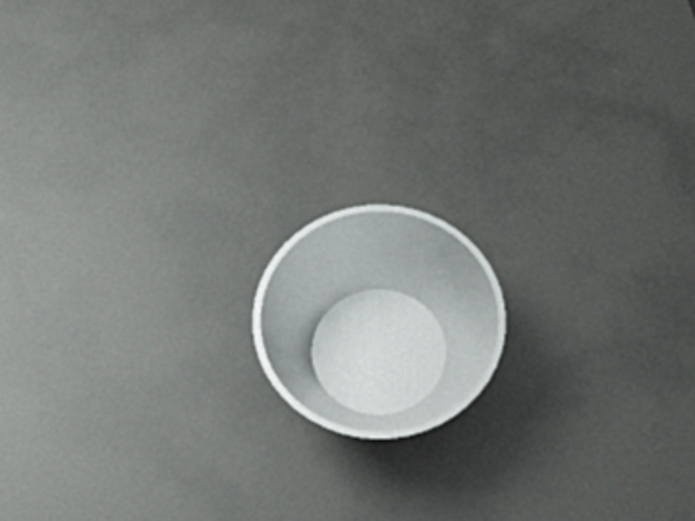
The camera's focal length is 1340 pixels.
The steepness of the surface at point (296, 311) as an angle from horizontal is 62°.
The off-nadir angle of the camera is 25°.
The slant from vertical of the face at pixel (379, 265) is 29°.
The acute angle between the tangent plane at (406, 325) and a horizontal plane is 0°.
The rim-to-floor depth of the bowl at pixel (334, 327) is 3.4 centimeters.
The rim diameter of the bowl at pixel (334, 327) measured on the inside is 8.6 centimeters.
